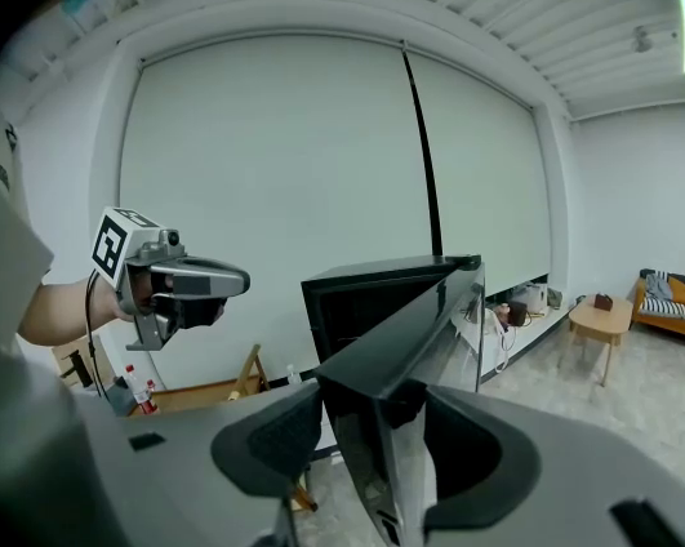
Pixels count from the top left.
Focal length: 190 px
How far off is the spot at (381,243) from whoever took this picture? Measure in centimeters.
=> 107.9 cm
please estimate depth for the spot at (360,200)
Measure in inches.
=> 40.5 in
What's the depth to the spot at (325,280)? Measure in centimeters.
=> 43.2 cm
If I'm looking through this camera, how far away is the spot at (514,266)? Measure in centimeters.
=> 133.1 cm
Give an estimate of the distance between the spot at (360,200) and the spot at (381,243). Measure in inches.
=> 10.2 in
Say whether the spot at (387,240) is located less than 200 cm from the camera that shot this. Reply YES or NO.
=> YES
